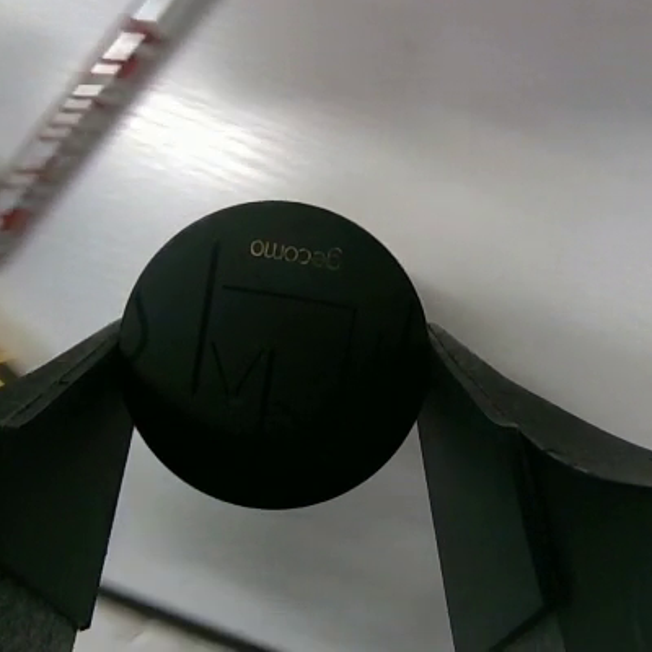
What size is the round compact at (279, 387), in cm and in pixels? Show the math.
Real span ≈ 5.7 cm
Endpoints: (252, 205), (298, 506)
Apparent span = √((298 − 252)² + (506 − 205)²) = 304 px
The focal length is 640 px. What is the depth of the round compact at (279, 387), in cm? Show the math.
Depth = focal length × real span / apparent span = 640 × 5.7 / 304 = 12.0 cm
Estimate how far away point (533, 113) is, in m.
0.195
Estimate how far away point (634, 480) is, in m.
0.059
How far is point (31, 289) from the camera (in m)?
0.198
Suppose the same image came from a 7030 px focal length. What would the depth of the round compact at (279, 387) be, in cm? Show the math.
Depth = focal length × real span / apparent span = 7030 × 5.7 / 304 = 131.8 cm
